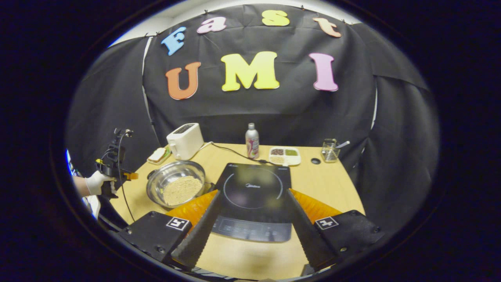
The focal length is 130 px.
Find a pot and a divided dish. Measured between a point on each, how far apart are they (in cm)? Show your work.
Pot: at (172, 172), depth ≈ 45.4 cm
Divided dish: at (285, 155), depth ≈ 61.7 cm
Offset across the image ≈ 51.5 cm
Depth offset = 61.7 − 45.4 = 16.3 cm
Distance = √(offset across the image² + depth offset²) = √(51.5² + 16.3²) = 54.0 cm
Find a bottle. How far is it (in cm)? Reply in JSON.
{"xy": [251, 141], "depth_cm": 58.0}
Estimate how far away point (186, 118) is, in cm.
84.5
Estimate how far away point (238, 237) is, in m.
0.23
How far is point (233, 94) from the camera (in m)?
0.73
